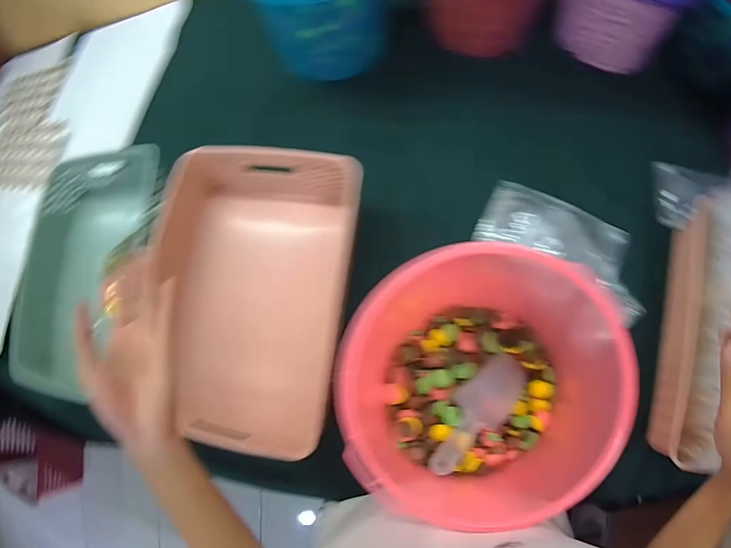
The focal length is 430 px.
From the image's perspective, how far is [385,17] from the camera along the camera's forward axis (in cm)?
51.7

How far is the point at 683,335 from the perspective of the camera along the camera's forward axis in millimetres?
357

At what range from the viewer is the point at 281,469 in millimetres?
446

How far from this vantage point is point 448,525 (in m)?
0.260

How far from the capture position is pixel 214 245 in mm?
501

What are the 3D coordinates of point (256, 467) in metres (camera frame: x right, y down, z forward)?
(-0.131, 0.222, 0.445)

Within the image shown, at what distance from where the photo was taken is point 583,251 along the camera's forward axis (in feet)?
1.505

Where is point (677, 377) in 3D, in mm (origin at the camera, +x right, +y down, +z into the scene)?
(315, 118, 348)

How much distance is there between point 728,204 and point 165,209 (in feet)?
2.159

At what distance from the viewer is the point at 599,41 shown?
48.3 cm

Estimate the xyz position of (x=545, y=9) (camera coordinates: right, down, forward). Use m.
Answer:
(0.249, -0.384, 0.490)

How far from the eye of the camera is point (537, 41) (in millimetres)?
556

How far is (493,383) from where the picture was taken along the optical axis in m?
0.410
